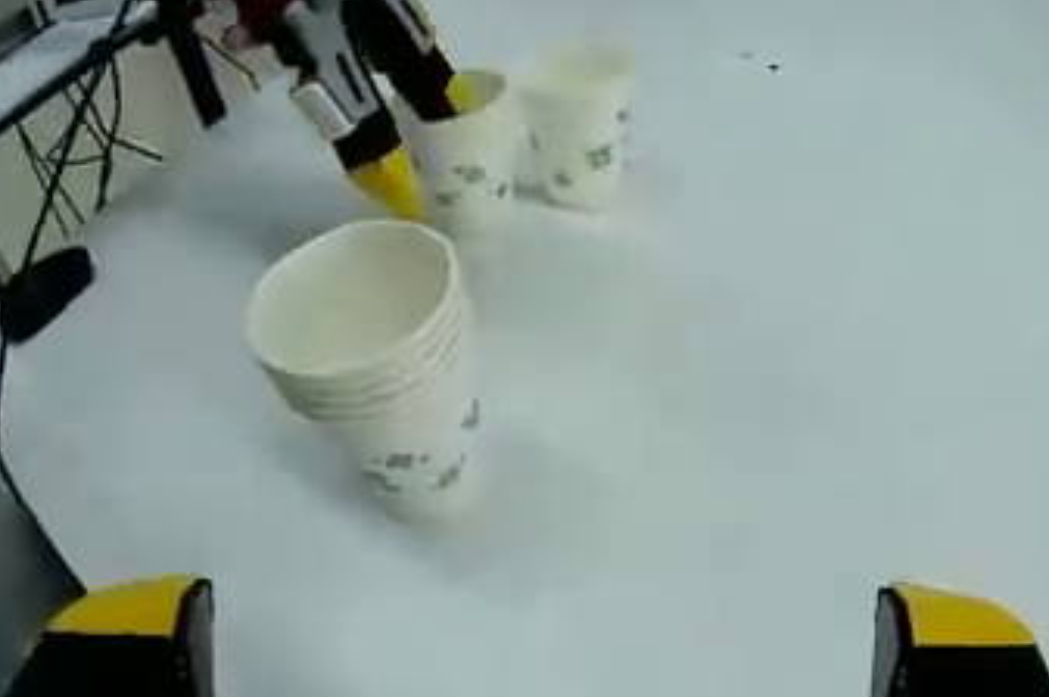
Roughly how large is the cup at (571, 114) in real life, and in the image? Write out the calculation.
Physical size ≈ 9.8 cm
Edge pixels: (564, 205), (578, 47)
Apparent size = √((578 - 564)² + (205 - 47)²) = 159 px
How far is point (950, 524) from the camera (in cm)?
21.4
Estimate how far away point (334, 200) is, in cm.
46.0
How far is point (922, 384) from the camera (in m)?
0.268
